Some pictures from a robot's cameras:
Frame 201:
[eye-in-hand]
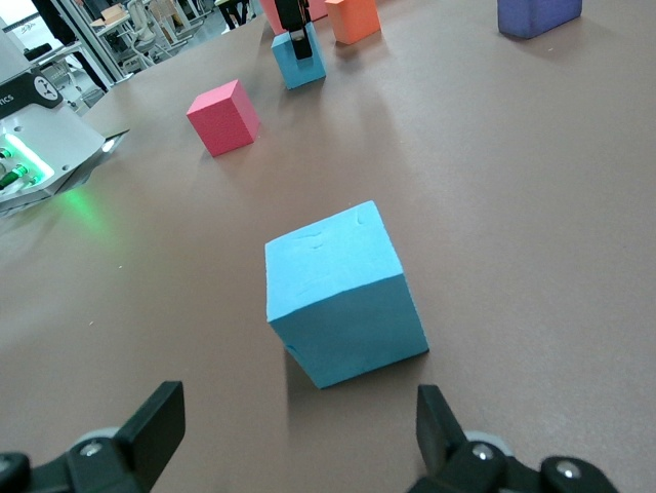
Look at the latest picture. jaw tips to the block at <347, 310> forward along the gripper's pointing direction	15 millimeters
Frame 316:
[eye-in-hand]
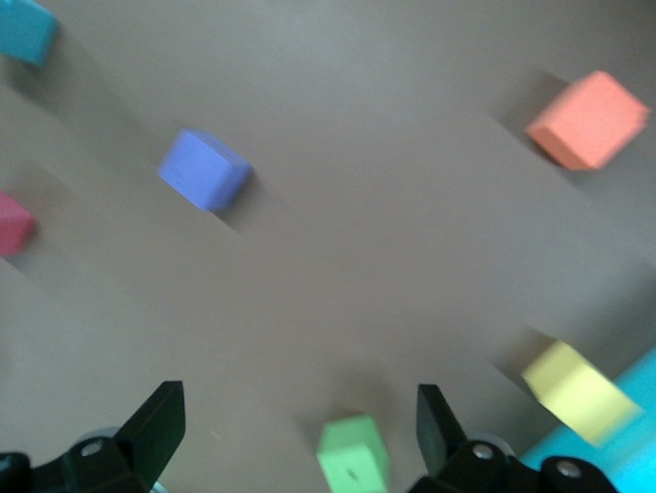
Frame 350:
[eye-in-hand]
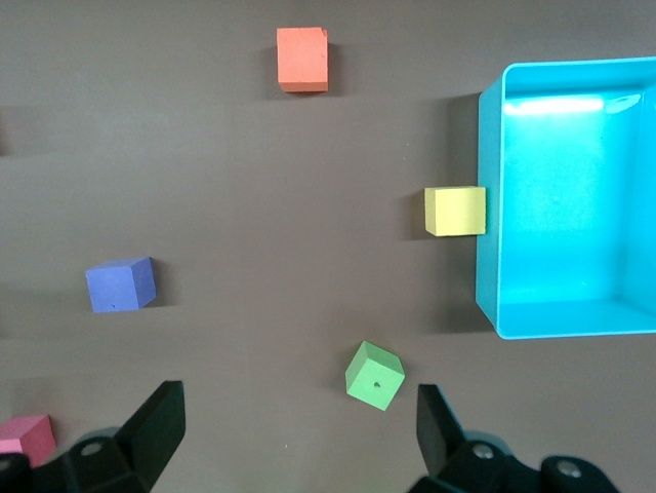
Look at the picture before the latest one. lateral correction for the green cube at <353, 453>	Right
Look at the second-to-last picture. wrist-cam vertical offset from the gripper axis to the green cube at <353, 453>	Down by 199 millimeters
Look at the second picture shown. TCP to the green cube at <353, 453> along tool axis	253 millimeters
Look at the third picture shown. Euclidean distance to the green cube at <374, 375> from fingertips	401 millimeters
